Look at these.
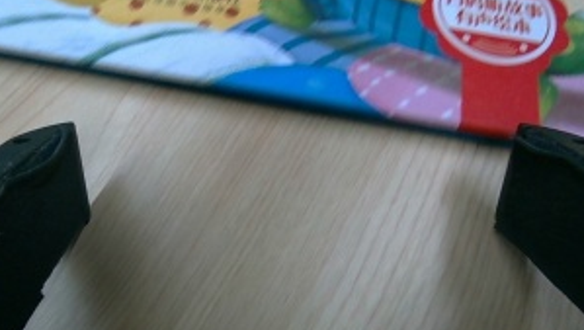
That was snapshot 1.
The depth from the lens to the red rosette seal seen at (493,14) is 12 cm.
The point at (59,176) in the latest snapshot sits 7 cm from the camera.
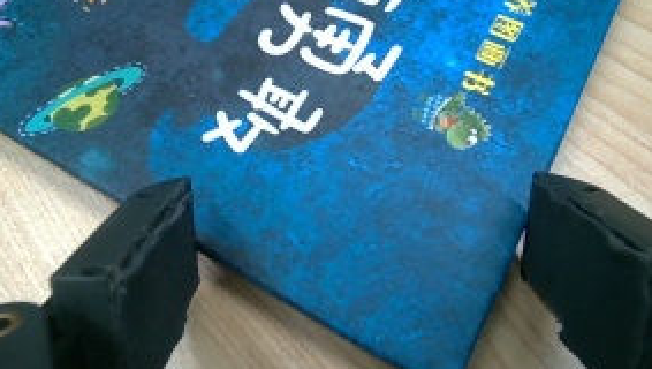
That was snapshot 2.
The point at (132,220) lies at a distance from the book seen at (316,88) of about 5 cm.
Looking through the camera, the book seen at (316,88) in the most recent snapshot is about 11 cm away.
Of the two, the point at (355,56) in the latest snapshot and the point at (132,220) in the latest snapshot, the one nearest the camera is the point at (132,220) in the latest snapshot.
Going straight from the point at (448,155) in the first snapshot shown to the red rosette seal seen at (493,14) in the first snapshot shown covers 4 cm.
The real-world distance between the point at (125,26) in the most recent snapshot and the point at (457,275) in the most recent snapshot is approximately 10 cm.
